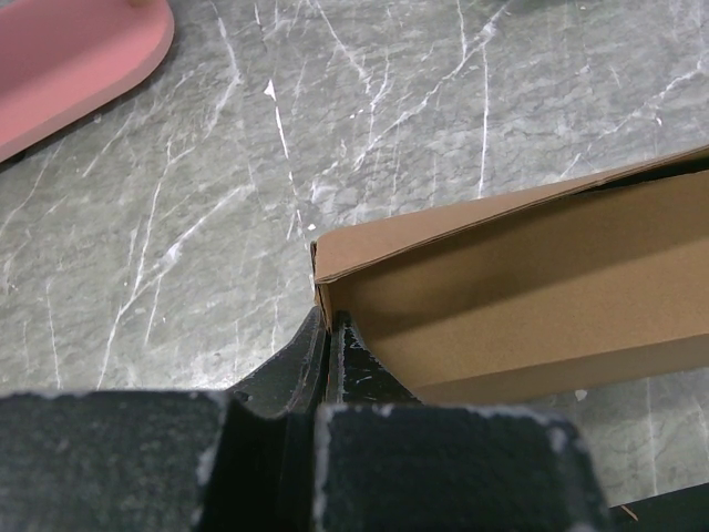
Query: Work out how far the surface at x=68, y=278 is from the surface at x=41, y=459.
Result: 40.9 cm
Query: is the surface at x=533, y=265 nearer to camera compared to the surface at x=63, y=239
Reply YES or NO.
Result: YES
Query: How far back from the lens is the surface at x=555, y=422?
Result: 3.3 cm
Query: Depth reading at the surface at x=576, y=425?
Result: 30.4 cm
